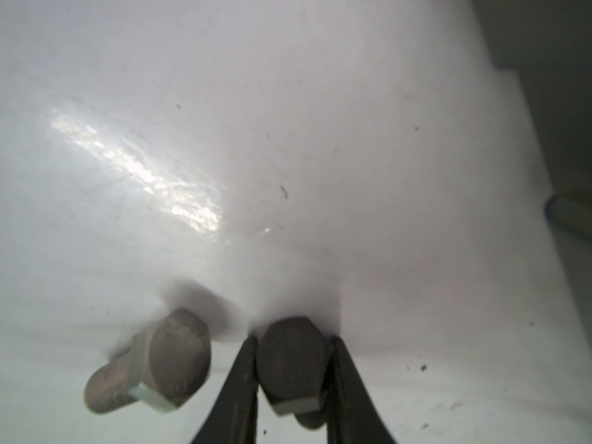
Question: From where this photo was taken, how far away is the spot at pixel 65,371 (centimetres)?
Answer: roughly 10.0cm

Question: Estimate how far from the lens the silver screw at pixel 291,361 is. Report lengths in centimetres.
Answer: roughly 7.9cm

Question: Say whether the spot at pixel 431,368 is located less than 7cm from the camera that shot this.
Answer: no

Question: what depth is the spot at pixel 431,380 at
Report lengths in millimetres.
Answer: roughly 109mm

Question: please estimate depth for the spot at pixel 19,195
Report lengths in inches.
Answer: roughly 2.6in

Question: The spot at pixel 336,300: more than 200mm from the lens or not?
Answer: no

